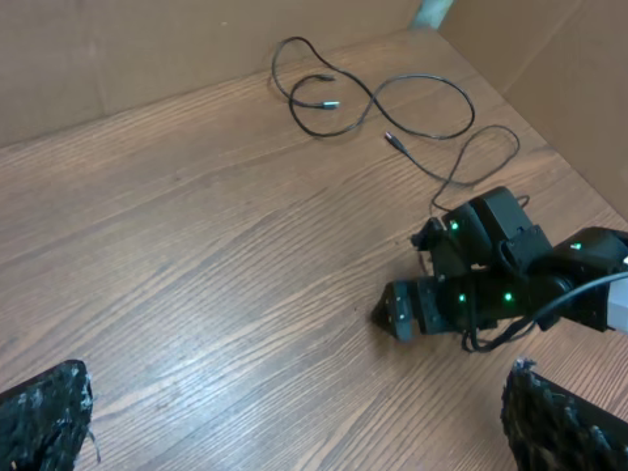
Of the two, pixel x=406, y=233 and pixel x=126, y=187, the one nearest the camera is pixel x=126, y=187.
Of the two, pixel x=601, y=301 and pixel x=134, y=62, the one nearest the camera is pixel x=601, y=301.
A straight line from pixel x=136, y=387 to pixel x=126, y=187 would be 26.8 cm long.
